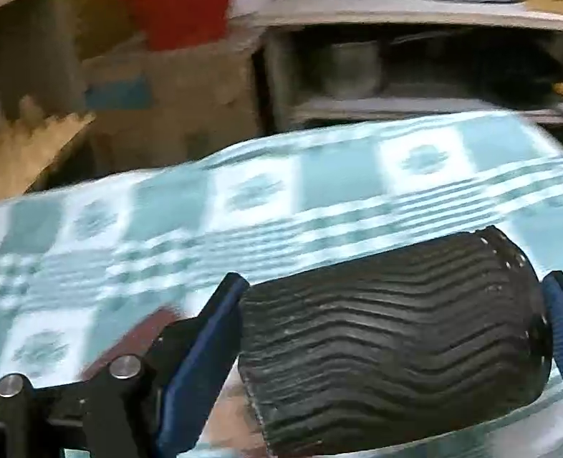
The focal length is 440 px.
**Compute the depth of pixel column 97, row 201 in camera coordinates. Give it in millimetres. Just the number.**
405

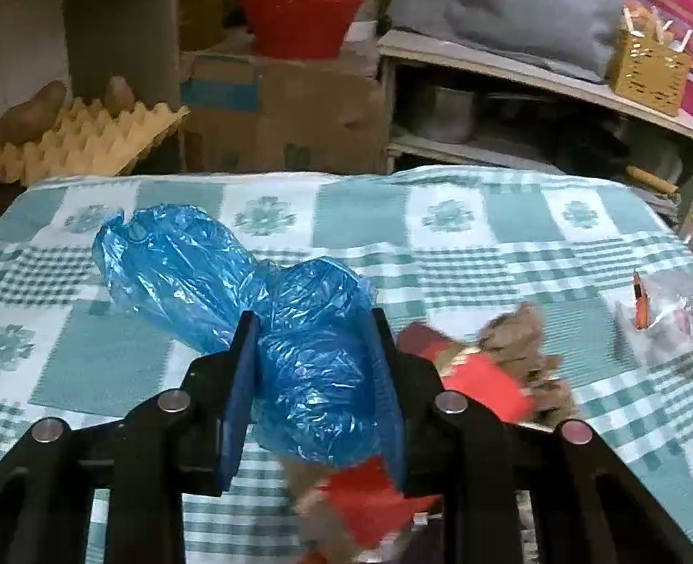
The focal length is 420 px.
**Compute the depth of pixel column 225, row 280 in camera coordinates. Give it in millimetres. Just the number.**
139

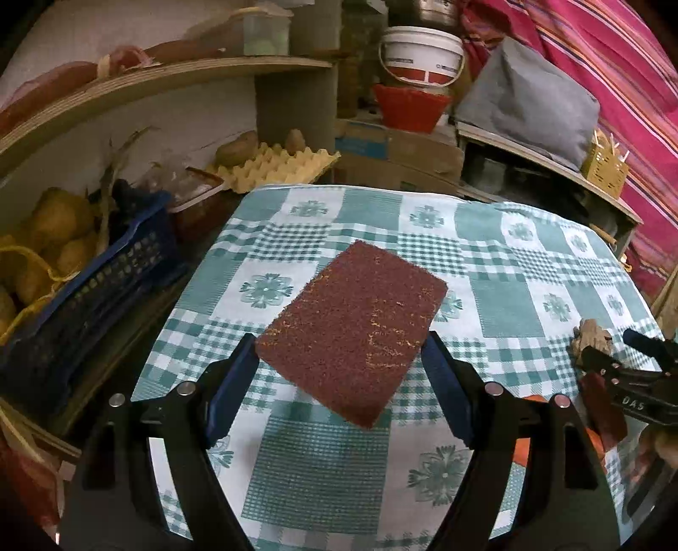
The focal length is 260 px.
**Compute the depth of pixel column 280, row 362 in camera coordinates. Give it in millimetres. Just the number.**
102

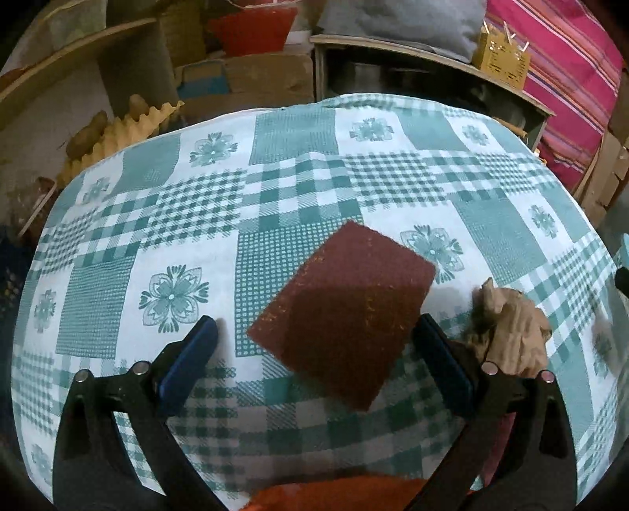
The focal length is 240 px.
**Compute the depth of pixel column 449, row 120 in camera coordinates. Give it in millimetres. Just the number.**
250

